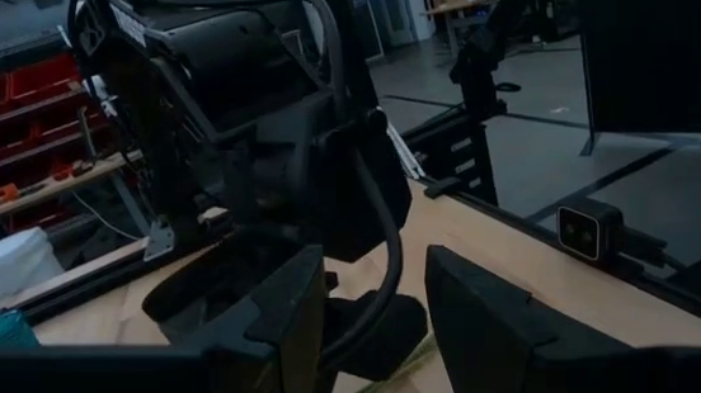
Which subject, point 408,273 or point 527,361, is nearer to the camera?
point 527,361

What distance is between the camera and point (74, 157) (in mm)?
3244

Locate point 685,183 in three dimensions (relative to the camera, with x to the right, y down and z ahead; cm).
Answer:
(142.8, -5.7, 175.4)

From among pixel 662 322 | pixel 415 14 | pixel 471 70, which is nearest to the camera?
pixel 662 322

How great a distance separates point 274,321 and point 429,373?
29.1 cm

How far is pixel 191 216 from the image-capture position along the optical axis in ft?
2.21

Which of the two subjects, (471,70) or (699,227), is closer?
(471,70)

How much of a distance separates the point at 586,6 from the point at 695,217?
109.9 cm

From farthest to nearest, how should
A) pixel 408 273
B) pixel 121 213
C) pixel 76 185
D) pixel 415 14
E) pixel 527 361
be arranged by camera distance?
pixel 415 14
pixel 121 213
pixel 76 185
pixel 408 273
pixel 527 361

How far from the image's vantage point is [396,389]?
0.32 meters

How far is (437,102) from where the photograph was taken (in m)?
3.57

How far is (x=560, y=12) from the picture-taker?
399.3 centimetres

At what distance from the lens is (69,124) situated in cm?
324.2

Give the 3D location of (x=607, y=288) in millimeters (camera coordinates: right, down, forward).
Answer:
(211, 75, 337)

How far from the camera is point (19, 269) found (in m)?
2.07

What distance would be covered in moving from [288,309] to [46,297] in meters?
0.77

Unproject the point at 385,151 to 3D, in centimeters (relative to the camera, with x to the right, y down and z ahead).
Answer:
(1.7, -2.2, 20.0)

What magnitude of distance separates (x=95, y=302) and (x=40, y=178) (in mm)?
3053

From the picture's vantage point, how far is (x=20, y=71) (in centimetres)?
322.0

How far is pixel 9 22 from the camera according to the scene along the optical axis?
12.502 ft

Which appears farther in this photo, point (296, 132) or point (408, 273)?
point (408, 273)

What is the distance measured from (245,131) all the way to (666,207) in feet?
6.42

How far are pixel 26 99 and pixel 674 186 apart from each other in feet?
14.02
